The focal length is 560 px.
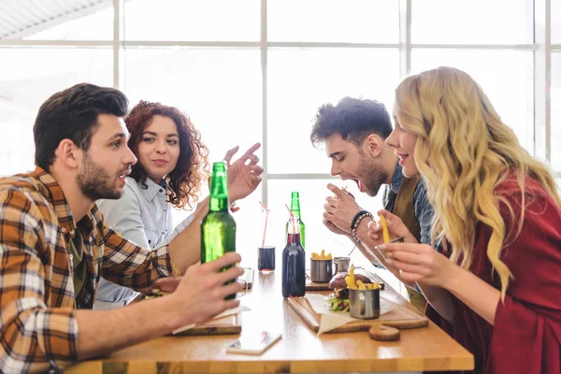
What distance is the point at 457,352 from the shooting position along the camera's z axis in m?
1.12

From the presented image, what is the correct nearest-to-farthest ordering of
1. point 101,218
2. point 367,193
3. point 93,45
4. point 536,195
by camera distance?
point 536,195
point 101,218
point 367,193
point 93,45

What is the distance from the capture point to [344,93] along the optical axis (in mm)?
3969

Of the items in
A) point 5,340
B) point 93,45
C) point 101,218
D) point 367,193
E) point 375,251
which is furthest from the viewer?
point 93,45

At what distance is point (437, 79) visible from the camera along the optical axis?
157 centimetres

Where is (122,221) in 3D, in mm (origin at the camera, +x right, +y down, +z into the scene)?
(-627, 135, 2201)

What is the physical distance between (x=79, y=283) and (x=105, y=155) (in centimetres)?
36

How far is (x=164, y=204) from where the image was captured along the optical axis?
8.58ft

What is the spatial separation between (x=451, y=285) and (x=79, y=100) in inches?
42.4

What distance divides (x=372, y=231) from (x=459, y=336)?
1.24ft

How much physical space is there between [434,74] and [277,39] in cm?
251

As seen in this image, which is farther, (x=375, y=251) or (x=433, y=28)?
(x=433, y=28)

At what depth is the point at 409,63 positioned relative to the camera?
393cm

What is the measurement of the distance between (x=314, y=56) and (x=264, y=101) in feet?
1.66

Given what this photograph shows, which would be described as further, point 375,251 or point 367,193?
point 367,193

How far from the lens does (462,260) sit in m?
1.50

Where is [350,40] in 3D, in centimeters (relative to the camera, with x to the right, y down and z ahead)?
(50, -105, 398)

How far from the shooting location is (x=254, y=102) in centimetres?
392

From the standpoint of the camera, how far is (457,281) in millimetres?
1323

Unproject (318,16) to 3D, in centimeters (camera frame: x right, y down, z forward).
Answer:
(27, -122, 399)

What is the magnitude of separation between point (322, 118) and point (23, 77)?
2.42 meters

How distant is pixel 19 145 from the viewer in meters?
3.87

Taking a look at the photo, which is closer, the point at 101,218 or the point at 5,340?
the point at 5,340
